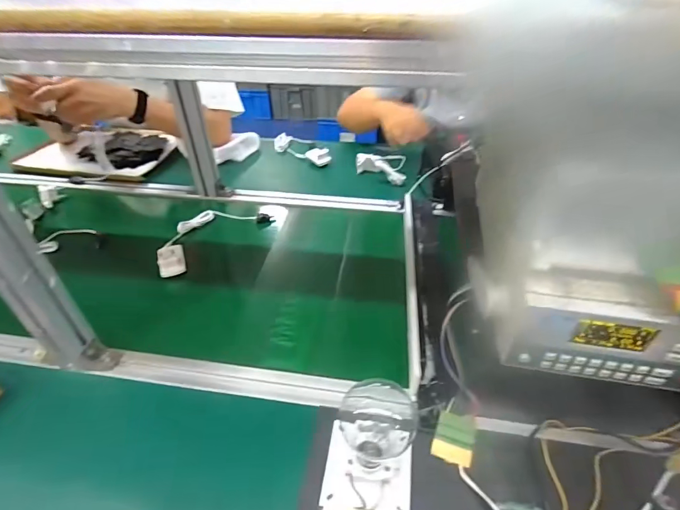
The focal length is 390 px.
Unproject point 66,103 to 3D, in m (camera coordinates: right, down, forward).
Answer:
(-0.531, -0.294, 0.753)

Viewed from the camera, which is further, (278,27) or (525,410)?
(525,410)

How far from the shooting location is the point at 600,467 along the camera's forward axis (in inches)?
15.55

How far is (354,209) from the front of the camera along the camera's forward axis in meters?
0.835

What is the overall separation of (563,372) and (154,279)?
601mm

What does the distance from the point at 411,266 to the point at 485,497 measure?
12.41 inches

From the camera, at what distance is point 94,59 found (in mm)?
288

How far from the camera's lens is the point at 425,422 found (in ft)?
1.453

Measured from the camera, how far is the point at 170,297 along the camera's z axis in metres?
0.662

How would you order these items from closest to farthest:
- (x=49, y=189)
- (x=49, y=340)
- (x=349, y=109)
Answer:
(x=49, y=340), (x=49, y=189), (x=349, y=109)

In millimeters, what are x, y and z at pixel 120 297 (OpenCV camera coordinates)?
(-349, 67, 618)

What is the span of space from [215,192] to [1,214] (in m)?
0.485

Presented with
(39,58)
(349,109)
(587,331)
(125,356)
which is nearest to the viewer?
(39,58)

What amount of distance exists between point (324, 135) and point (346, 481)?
95.48 inches

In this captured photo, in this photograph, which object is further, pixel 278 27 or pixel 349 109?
pixel 349 109

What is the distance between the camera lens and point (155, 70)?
29.5cm

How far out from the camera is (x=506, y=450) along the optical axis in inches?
16.75

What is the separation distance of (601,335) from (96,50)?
1.524 feet

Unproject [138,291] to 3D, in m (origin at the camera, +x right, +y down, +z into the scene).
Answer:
(-0.330, 0.060, 0.636)

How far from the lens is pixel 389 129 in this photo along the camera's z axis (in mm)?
883

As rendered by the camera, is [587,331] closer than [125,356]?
Yes

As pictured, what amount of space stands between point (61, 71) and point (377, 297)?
46.0cm

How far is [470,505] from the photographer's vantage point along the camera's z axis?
0.383 meters
